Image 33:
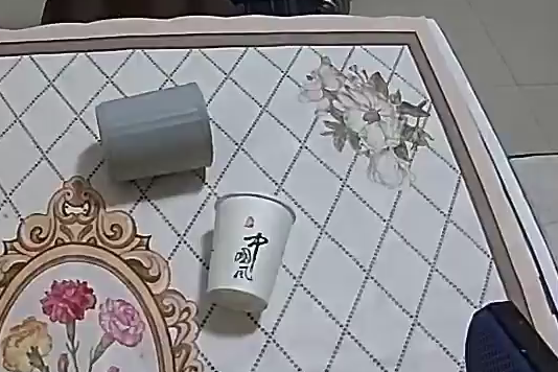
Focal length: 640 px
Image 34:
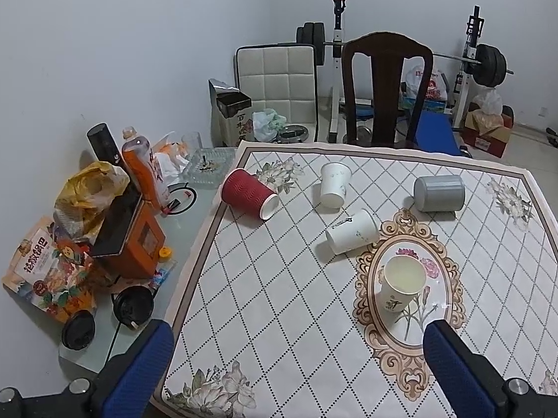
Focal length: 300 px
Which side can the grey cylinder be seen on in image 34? right
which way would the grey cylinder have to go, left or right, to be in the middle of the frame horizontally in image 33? right
